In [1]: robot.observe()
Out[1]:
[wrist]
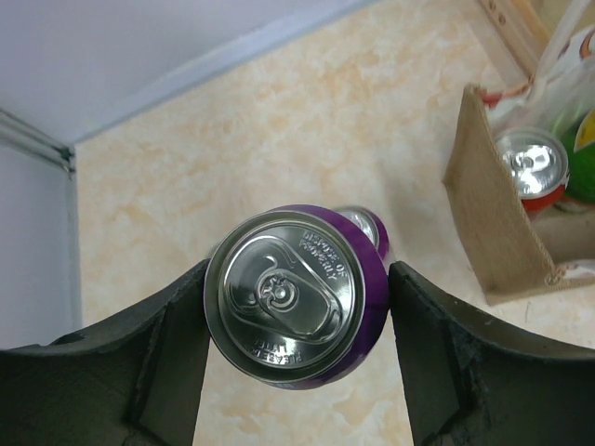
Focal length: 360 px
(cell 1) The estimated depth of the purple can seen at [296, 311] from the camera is 11.1 cm.
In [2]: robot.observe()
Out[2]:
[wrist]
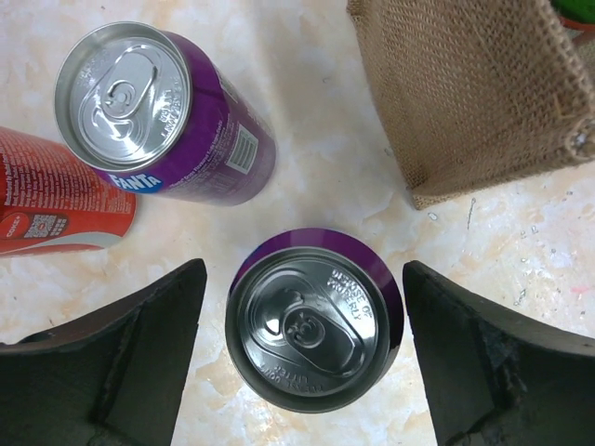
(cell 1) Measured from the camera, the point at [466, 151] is 28.1 cm away.
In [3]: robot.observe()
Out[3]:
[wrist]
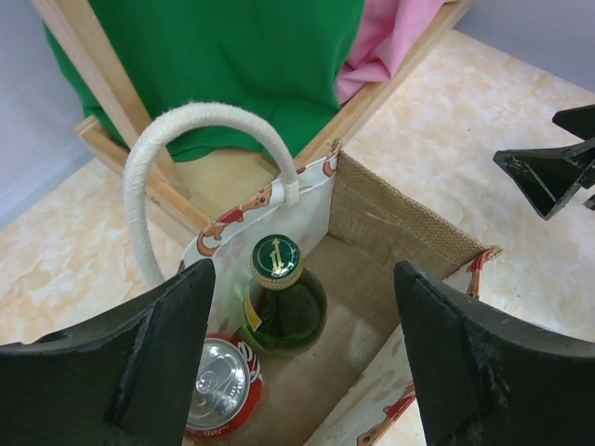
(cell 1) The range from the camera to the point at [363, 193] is 40.7 cm.
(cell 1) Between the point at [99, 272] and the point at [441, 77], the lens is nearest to the point at [441, 77].
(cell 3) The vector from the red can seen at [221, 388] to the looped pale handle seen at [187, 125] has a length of 16.3 cm.
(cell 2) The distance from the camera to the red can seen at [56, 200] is 17.7 cm.
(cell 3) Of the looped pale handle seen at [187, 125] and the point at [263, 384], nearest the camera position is the looped pale handle seen at [187, 125].
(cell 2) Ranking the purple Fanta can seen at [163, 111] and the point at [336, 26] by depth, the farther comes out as the point at [336, 26].
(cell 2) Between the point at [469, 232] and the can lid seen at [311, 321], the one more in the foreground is the can lid seen at [311, 321].
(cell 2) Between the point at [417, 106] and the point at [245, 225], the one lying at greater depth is the point at [245, 225].
